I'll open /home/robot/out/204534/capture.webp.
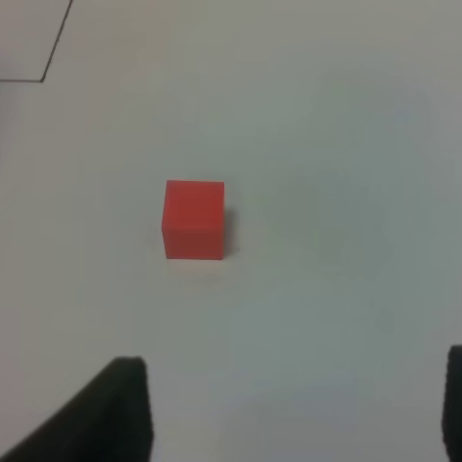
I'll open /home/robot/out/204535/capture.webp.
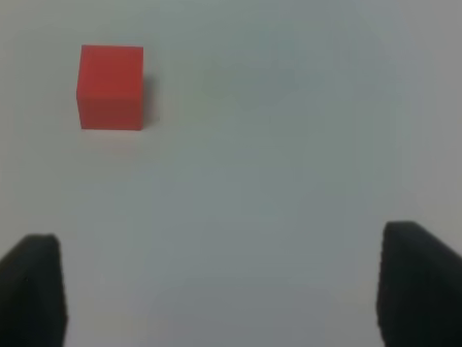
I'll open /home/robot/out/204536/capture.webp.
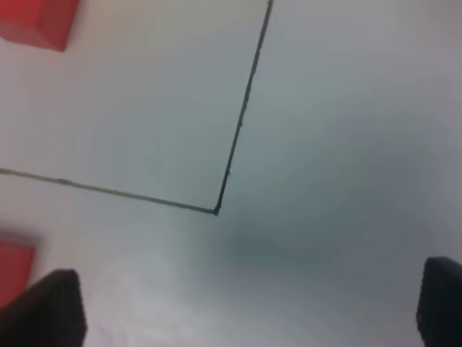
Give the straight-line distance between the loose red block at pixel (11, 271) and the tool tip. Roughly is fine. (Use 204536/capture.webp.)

About 186 mm straight-line.

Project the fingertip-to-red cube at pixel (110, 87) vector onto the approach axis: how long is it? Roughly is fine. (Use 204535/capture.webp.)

Something like 262 mm.

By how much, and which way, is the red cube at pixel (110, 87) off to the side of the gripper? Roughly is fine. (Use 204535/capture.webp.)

46 mm left.

